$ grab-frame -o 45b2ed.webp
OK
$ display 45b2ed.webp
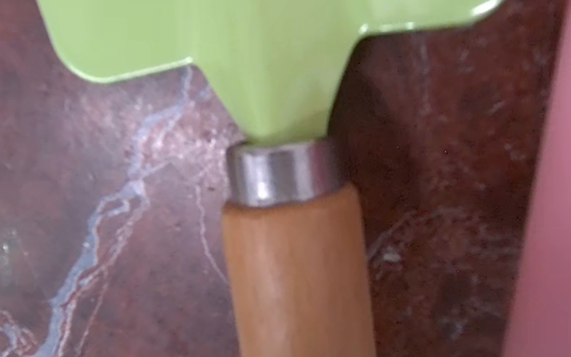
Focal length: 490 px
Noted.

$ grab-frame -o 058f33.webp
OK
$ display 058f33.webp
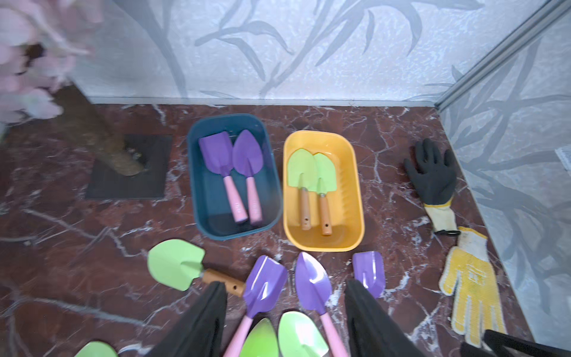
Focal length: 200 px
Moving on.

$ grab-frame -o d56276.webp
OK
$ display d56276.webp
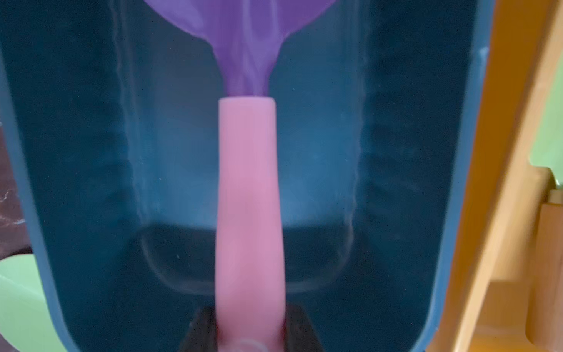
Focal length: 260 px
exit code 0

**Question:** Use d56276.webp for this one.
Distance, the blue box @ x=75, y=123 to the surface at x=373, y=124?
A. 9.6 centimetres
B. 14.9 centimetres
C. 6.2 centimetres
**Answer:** B

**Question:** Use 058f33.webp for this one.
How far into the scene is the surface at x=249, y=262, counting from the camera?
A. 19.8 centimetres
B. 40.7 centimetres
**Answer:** B

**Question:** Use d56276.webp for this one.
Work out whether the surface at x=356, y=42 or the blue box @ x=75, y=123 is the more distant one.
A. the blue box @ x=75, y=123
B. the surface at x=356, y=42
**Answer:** B

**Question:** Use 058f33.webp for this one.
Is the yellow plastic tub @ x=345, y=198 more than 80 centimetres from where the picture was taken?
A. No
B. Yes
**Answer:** A

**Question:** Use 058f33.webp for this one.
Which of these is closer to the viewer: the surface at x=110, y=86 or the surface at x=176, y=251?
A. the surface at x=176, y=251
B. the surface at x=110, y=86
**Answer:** A

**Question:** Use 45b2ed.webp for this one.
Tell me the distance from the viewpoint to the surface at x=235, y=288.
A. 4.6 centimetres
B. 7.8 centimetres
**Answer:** B

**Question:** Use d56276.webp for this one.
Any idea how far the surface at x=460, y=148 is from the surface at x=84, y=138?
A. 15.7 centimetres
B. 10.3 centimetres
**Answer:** A

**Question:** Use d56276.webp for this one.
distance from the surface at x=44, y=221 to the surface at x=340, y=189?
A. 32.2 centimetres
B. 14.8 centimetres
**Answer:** B

